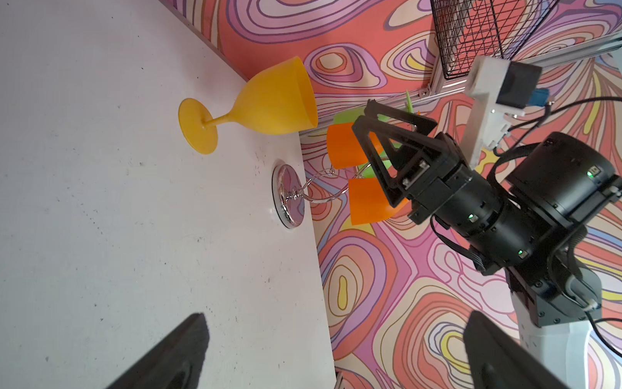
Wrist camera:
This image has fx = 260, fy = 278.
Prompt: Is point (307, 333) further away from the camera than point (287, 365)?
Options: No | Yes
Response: Yes

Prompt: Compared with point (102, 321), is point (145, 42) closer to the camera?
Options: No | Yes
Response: No

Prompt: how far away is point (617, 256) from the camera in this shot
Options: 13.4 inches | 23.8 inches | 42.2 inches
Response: 23.8 inches

